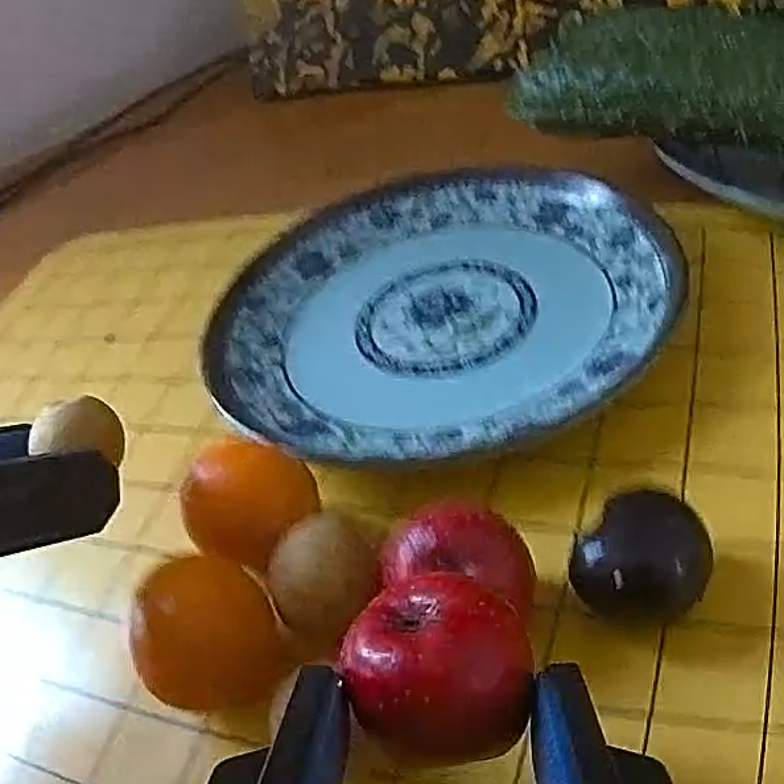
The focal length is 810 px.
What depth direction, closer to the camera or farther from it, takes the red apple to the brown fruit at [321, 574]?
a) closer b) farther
b

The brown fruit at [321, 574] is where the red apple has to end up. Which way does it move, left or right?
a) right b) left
b

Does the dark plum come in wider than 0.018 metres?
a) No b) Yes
b

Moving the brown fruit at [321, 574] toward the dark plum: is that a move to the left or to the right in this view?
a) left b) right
b

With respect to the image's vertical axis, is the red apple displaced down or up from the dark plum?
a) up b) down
b

